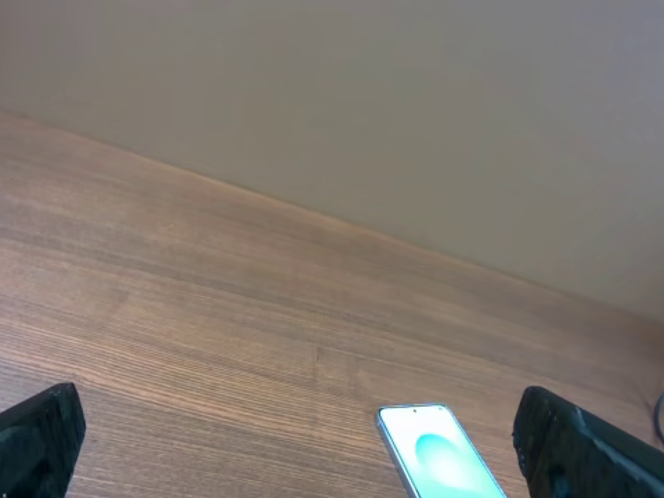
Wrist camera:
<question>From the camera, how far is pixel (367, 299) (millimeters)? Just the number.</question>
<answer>488</answer>
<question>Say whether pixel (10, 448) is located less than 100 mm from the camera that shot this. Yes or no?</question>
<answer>yes</answer>
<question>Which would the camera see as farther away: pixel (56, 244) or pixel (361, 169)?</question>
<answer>pixel (361, 169)</answer>
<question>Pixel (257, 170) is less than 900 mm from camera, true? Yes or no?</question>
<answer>yes</answer>
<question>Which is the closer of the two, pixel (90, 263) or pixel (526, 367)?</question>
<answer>pixel (90, 263)</answer>
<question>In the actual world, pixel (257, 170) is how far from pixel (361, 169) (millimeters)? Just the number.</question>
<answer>140</answer>
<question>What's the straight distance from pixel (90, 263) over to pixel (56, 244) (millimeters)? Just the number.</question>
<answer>38</answer>
